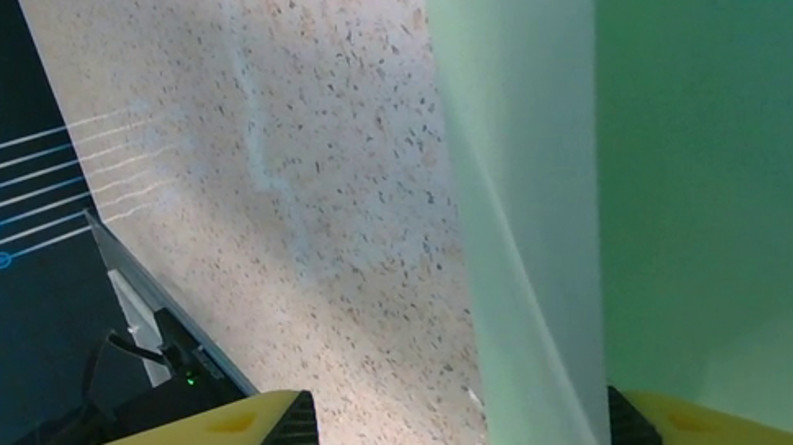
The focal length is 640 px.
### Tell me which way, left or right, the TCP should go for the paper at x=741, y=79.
right

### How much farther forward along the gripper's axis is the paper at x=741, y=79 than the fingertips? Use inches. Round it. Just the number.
1

